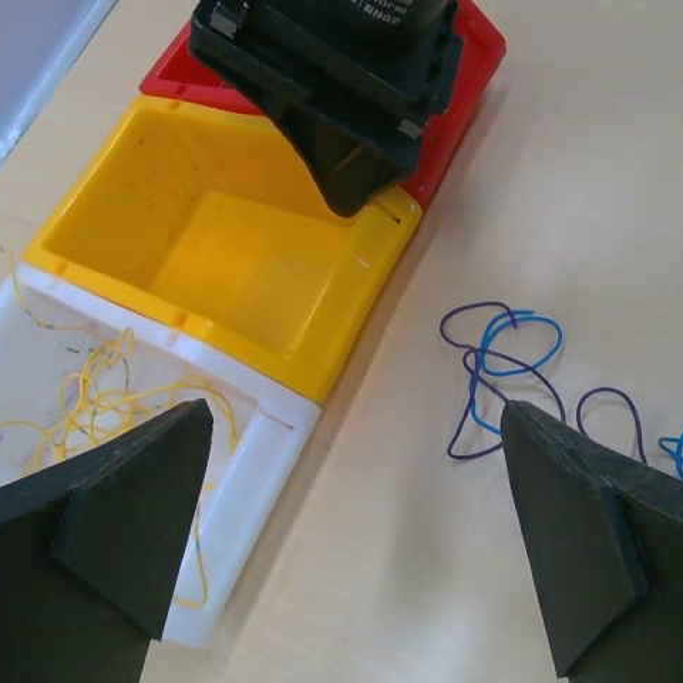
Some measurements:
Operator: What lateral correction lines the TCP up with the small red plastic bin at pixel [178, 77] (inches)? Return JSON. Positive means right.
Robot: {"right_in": -4.5}
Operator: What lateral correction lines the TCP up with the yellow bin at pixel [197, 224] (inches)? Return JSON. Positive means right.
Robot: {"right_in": -4.6}
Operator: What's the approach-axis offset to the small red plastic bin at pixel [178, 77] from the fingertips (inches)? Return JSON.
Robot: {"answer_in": 10.3}
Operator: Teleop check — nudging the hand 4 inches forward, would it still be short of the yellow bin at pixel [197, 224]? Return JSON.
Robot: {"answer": true}
